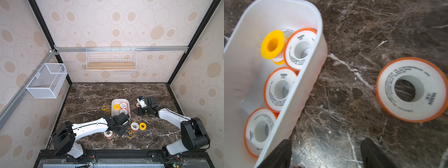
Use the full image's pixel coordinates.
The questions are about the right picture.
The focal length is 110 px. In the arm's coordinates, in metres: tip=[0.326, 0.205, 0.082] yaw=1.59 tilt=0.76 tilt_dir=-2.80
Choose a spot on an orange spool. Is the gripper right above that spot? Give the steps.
Orange spool: at (412, 89)
Where the gripper would land: (339, 131)
Gap right in the picture ≈ 0.101 m
Gap up in the picture ≈ 0.055 m
Picture right, in the arm's axes = (cos(yaw), sin(yaw)) = (cos(1.59), sin(1.59)) = (-0.019, 1.000)
Picture up, in the arm's axes = (-sin(yaw), cos(yaw)) = (-1.000, -0.019)
Move = gap right × picture right + gap up × picture up = 0.101 × (-0.019, 1.000) + 0.055 × (-1.000, -0.019) = (-0.057, 0.100) m
Goal = tip + move = (0.326, 0.205) + (-0.057, 0.100) = (0.269, 0.305) m
Distance to move = √((-0.057)² + 0.100²) = 0.115 m
Lined up (within 0.02 m)? 0.115 ≥ 0.02, so no
